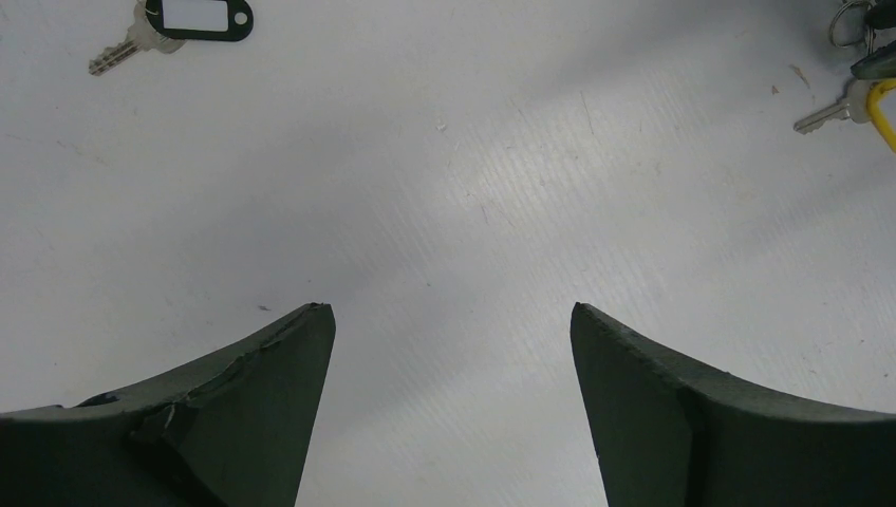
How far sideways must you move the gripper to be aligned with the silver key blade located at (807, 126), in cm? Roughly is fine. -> 20 to the right
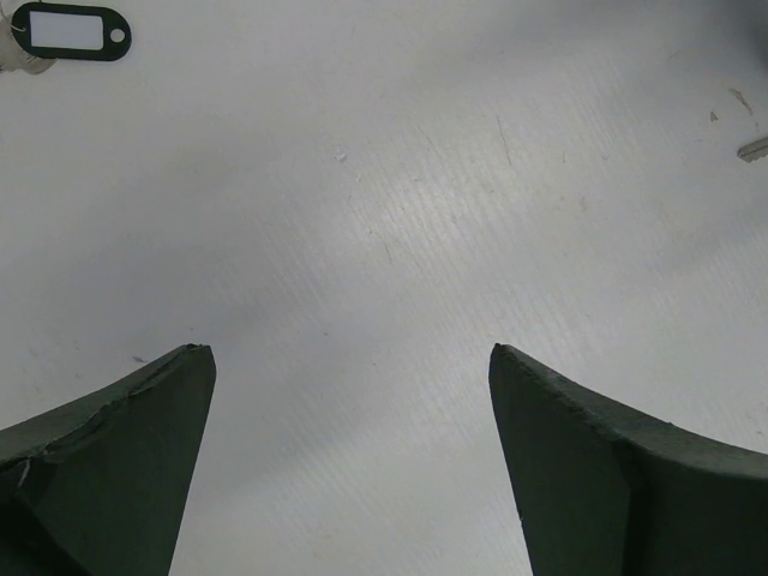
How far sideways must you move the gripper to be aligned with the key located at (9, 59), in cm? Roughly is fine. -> 15 to the left
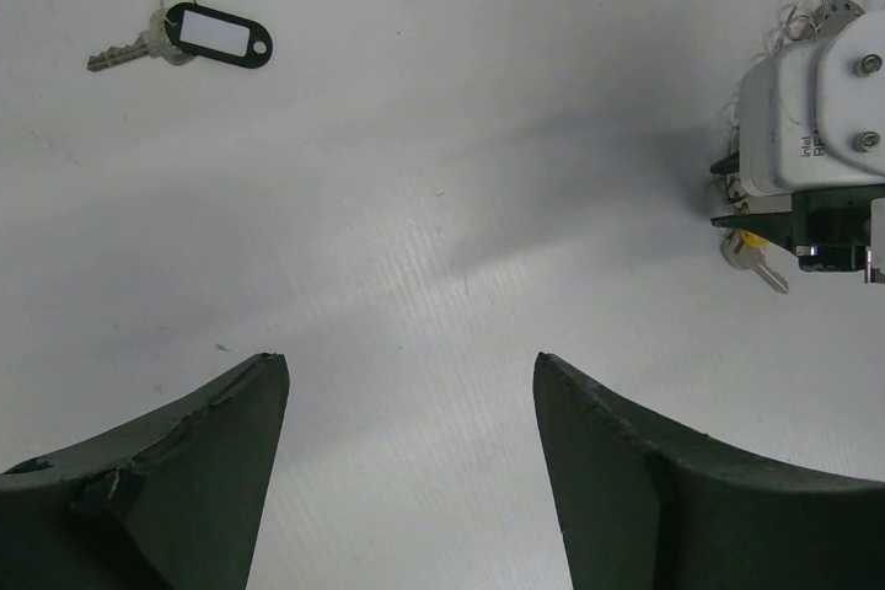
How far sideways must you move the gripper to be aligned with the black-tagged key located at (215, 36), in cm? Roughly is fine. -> 9 to the left
